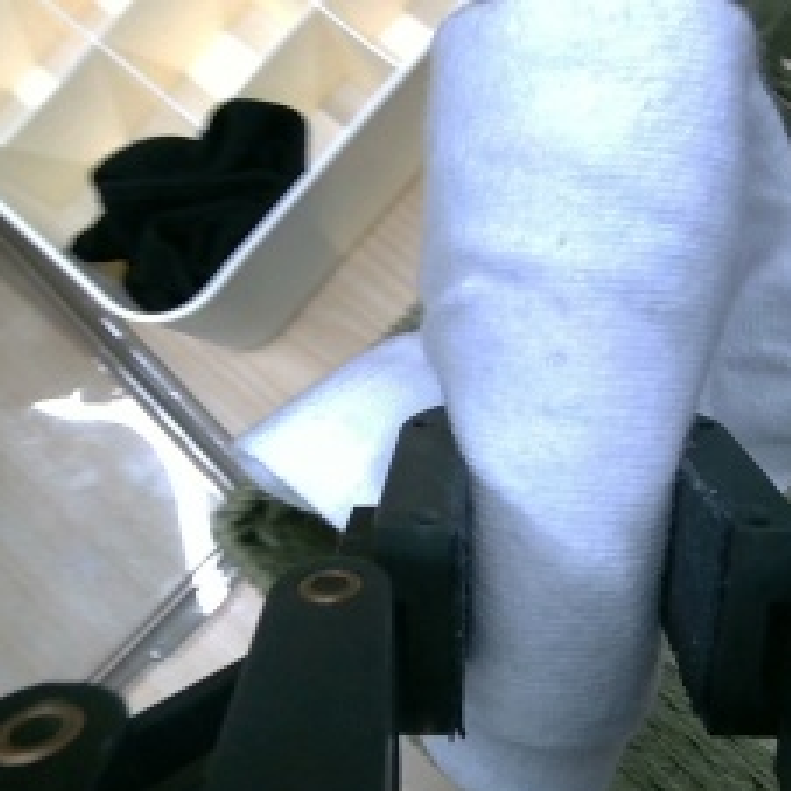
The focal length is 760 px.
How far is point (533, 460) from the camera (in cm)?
8.2
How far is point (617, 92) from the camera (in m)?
0.075
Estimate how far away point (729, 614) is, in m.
0.075
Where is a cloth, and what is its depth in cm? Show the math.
Pixel: (187, 190)
Edges: (123, 258), (258, 102)
Apparent size = √((258 - 123)² + (258 - 102)²) = 206 px
Physical size ≈ 6.9 cm
Distance = focal length · physical size / apparent size = 760 · 6.9 / 206 = 25.5 cm
